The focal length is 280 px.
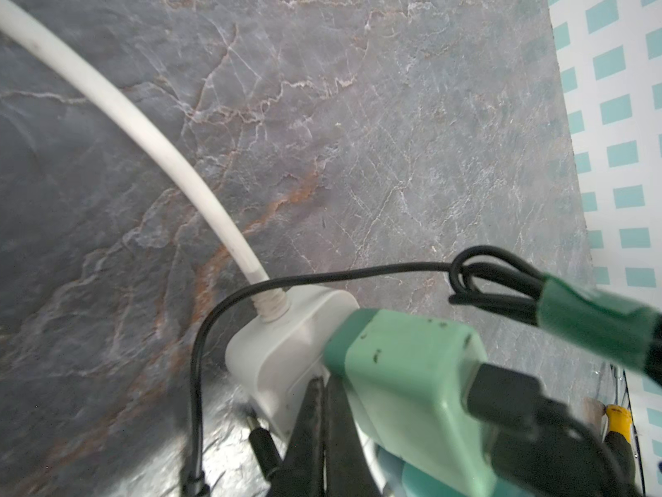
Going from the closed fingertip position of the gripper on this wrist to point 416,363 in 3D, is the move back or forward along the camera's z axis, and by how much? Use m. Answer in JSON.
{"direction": "back", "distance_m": 0.024}

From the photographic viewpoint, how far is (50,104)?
8.0cm

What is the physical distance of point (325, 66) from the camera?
143mm

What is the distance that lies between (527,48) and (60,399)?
45.9cm

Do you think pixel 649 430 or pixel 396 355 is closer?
pixel 396 355

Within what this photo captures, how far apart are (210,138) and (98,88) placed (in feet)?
0.117

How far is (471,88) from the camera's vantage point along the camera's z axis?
0.234 m

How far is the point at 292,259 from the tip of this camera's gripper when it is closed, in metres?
0.055

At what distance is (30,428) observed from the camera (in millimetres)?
77

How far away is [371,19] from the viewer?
0.166 meters

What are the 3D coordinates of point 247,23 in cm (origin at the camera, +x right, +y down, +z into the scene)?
(-3.7, -9.3, 11.9)

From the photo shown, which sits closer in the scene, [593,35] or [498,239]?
[498,239]

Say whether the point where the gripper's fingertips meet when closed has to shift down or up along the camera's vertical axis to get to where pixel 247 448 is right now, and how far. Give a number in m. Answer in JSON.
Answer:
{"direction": "down", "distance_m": 0.028}

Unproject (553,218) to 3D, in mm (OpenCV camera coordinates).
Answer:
(260, -33, 332)

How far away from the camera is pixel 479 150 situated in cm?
23.6

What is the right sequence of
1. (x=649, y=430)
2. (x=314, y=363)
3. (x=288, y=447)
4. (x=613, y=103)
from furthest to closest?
1. (x=649, y=430)
2. (x=613, y=103)
3. (x=314, y=363)
4. (x=288, y=447)

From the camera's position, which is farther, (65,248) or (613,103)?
(613,103)

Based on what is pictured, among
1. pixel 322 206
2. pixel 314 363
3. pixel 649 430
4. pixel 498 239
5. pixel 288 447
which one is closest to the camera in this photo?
pixel 288 447

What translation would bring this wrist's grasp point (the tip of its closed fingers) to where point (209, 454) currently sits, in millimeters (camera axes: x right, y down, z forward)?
(-43, 24, 8)

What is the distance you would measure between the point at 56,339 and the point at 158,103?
0.079 metres

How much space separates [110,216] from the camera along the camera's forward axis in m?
0.088

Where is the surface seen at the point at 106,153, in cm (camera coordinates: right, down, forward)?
(-7.4, -2.9, 8.8)

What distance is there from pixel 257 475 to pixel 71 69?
5.97 inches

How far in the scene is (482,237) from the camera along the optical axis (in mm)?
232

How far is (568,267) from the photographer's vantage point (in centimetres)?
35.6

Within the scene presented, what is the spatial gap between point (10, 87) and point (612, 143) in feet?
1.966

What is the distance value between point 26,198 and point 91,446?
72 millimetres
